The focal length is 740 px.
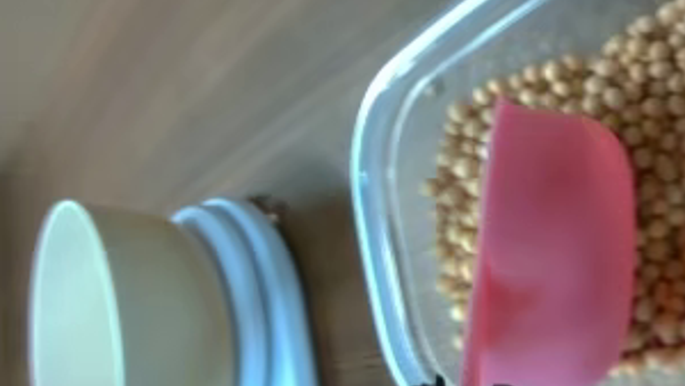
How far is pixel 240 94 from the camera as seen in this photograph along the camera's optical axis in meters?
0.477

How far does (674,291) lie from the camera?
0.584 feet

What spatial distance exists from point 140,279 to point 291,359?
0.084 m

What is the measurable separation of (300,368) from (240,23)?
8.54 inches

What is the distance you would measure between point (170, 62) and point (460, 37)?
41.4 cm

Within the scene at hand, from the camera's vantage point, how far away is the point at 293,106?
0.420 m

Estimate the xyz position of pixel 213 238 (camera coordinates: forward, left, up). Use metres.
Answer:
(0.416, 0.067, -0.024)

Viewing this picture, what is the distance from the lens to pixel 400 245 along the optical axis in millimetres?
227

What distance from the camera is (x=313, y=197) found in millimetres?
404

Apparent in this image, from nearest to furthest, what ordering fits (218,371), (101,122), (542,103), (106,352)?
(542,103) → (218,371) → (106,352) → (101,122)

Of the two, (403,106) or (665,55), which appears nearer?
(665,55)

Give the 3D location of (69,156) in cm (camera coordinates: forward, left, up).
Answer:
(82.7, 27.9, 4.0)

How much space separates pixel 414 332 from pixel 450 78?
7.6cm

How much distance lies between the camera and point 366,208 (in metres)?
0.231

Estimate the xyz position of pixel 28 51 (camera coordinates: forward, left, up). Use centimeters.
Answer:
(80.6, 31.4, 14.6)

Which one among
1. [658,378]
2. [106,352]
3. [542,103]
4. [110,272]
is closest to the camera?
[658,378]

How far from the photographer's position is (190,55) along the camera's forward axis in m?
0.544

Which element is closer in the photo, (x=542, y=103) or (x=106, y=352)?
(x=542, y=103)

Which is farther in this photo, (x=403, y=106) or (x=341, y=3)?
(x=341, y=3)

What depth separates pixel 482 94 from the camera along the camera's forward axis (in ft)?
0.714

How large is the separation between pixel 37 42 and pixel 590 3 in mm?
717

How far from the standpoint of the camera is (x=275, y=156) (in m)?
0.440
